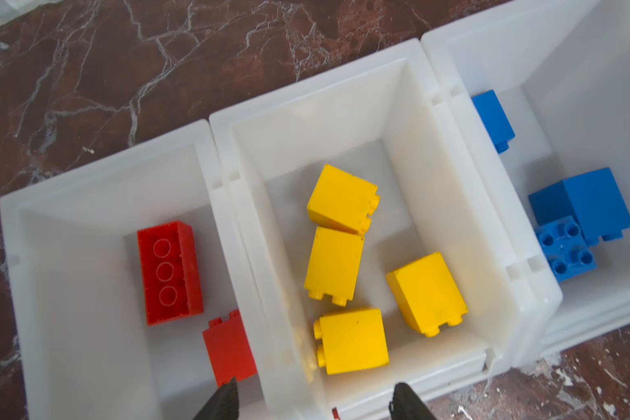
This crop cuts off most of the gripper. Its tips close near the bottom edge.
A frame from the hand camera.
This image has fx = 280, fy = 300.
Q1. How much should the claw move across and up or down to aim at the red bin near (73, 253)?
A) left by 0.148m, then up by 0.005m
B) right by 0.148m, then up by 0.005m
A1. A) left by 0.148m, then up by 0.005m

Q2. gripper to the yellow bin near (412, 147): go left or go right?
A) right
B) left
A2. A) right

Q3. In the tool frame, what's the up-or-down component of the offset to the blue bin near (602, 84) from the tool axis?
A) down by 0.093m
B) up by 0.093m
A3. B) up by 0.093m

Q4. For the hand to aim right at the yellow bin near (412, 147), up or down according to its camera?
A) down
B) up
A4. B) up

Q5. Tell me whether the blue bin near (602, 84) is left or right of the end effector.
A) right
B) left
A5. A) right

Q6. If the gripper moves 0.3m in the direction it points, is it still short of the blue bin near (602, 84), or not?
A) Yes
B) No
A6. B) No

